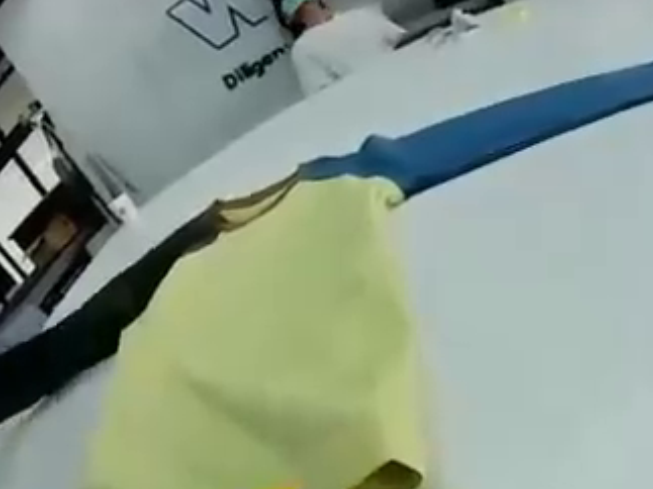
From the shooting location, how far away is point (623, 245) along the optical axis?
0.181 m

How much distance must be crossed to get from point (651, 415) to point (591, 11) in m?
0.751

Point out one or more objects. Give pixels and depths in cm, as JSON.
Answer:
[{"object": "yellow garment", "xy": [263, 368], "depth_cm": 24.5}]

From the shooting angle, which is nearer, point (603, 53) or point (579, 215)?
point (579, 215)

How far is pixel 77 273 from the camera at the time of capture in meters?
2.364

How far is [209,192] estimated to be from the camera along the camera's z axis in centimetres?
83.1

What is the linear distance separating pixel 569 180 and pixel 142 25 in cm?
301.2

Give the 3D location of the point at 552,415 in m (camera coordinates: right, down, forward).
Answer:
(0.088, 0.062, 0.138)

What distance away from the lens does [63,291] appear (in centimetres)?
224.1

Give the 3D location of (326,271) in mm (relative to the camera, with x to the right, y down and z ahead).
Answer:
(0, 19, 302)

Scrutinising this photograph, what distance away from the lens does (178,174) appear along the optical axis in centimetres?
292.9

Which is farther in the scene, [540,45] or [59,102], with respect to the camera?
[59,102]

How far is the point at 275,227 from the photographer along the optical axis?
434mm

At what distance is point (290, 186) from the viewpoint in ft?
1.689

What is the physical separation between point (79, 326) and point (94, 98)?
9.133ft

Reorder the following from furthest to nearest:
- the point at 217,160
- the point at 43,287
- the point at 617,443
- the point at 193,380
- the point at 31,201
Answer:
the point at 31,201 → the point at 43,287 → the point at 217,160 → the point at 193,380 → the point at 617,443

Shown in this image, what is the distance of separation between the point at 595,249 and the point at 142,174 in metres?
3.094

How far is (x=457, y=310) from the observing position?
21.5 cm
